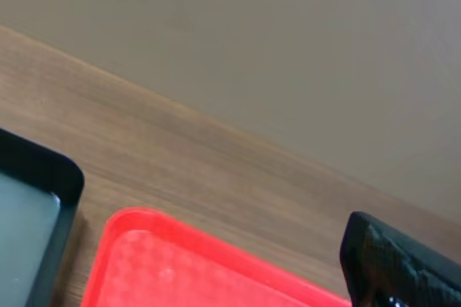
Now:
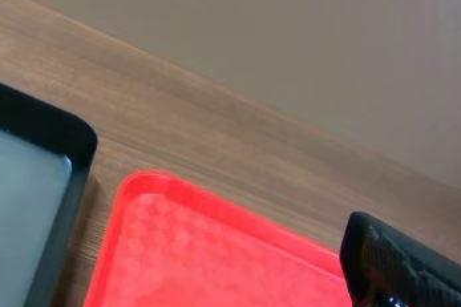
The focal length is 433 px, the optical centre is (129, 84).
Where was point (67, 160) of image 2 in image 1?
[56, 198]
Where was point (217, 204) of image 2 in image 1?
[202, 239]
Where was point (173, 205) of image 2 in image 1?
[159, 241]
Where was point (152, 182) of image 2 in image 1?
[138, 219]
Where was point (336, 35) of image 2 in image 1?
[320, 68]
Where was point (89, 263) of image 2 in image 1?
[75, 303]
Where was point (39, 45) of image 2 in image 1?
[31, 81]
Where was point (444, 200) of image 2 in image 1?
[430, 228]
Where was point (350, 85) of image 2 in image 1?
[335, 116]
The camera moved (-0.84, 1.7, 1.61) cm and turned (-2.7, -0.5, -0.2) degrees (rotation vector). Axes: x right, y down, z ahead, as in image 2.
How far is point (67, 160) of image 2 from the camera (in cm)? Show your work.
In image 1: (56, 198)
Lens distortion: small
Without the rotation = (56, 198) rotated by (2.7, 0.5, 0.2) degrees = (60, 176)
Disparity in y = 176 - 160 = 16 px
Pixels from centre = 176 - 84 = 92 px
Depth = (focal length * move down - pixels from centre * move ahead) / disparity = (433 * 1.7 - 92 * 1.61) / 16 = (736.1 - 148.12) / 16 = 587.98 / 16 = 36.7 cm
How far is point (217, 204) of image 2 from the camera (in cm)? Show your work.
In image 1: (202, 239)
Lens distortion: small
Without the rotation = (202, 239) rotated by (2.7, 0.5, 0.2) degrees = (204, 217)
Disparity in x = 204 - 217 = -13 px
Pixels from centre = 204 - 129 = 75 px
Depth = (focal length * move right - pixels from centre * move ahead) / disparity = (433 * (-0.84) - 75 * 1.61) / (-13) = (-363.72 - 120.75) / (-13) = -484.47 / (-13) = 37.3 cm
